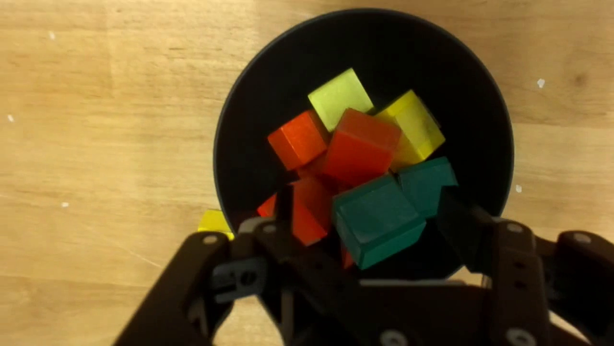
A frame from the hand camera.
**What distance is the red block near (365, 137) from the camera at? (Unit: m) Digits only.**
0.201

**What's the grasp width for the red block near (365, 137)? (Unit: m) Digits only.**
0.036

**Work out how far the round black bowl is from the camera's viewpoint. (Unit: m) Digits only.**
0.222

**Identify whichever of the yellow block near (339, 95) and the teal-green cube near (386, 229) lies farther from the camera.**
yellow block

**Q: distance between the teal-green cube near (386, 229) and the red block near (365, 137)? (Unit: m) Digits only.**
0.055

